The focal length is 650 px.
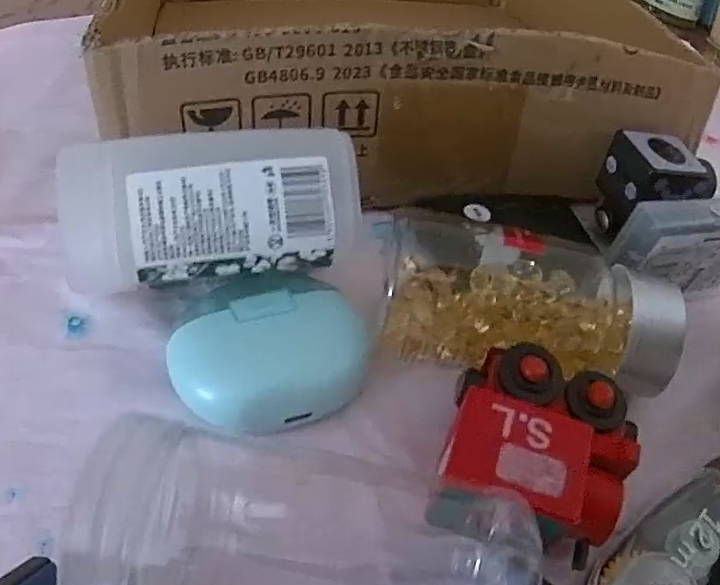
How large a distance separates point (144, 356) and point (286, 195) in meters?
0.07

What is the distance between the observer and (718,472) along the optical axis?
172 mm

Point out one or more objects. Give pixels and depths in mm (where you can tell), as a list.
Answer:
- red toy train (541,445): 151 mm
- clear plastic jar (290,539)
- white bottle (203,211): 165 mm
- correction tape (670,549): 151 mm
- open cardboard box (402,30): 202 mm
- mint case (265,368): 169 mm

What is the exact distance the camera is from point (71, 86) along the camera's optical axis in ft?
1.05

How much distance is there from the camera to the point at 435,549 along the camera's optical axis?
0.12 m

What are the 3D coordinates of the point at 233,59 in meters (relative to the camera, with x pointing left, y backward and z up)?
(0.038, -0.197, 0.077)

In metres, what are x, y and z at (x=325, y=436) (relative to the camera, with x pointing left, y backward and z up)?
(0.009, -0.176, -0.040)

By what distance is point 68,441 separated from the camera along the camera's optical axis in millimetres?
166

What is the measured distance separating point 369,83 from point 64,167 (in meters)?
0.11

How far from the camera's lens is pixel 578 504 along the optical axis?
0.14 metres

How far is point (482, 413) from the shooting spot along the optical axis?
0.509ft

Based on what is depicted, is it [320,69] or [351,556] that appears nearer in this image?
[351,556]

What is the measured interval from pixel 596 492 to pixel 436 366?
67mm

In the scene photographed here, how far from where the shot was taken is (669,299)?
0.18 meters

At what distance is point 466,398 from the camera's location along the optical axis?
6.22 inches

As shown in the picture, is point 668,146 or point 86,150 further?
point 668,146

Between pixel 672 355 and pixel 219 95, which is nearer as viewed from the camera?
pixel 672 355

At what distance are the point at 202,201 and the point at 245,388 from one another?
5.1 cm
